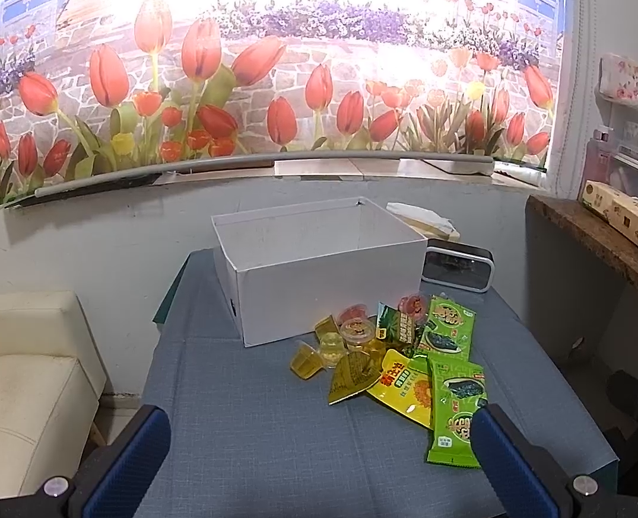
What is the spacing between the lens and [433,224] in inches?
25.58

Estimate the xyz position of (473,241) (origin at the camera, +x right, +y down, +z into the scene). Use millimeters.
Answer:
(409, -54, 912)

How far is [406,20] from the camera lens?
64.2 cm

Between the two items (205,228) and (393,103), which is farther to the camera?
(205,228)

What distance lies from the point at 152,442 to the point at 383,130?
782 mm

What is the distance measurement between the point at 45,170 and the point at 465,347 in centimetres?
87.7

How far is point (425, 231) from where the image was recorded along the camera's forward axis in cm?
66.4

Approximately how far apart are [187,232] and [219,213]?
0.301ft

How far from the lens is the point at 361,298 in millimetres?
524

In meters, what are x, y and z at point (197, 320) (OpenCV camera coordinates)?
(-0.186, 0.091, 0.532)

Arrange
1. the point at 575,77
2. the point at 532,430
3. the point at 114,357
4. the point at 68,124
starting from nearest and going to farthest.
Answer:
1. the point at 532,430
2. the point at 68,124
3. the point at 575,77
4. the point at 114,357

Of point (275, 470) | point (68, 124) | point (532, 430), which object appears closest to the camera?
point (275, 470)

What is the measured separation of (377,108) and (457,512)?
738 millimetres

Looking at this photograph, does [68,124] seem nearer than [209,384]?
No

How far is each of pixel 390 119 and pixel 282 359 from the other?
57.1cm

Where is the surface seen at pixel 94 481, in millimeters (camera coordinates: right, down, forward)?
(-54, 51, 62)

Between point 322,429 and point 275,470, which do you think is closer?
point 275,470

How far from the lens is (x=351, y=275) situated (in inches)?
19.58

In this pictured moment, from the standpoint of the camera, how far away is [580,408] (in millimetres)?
373

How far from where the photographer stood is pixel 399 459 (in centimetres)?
33.1

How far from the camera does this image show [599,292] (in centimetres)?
107.9

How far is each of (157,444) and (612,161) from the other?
3.881 feet

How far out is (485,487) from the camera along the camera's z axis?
29.3 centimetres
